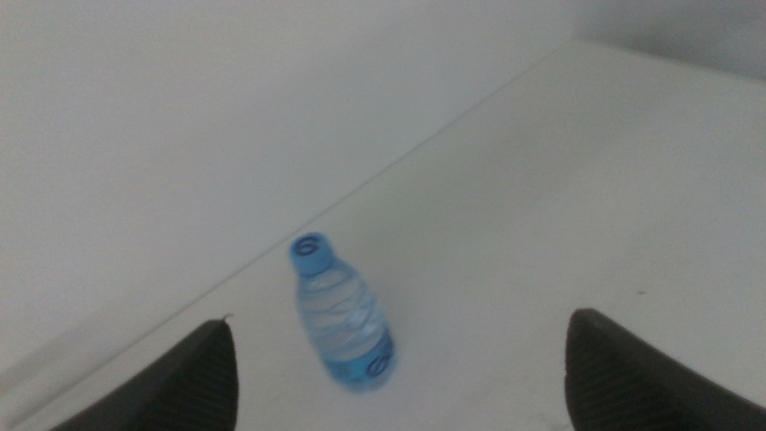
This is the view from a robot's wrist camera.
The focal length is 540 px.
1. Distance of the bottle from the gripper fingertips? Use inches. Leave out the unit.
11.5
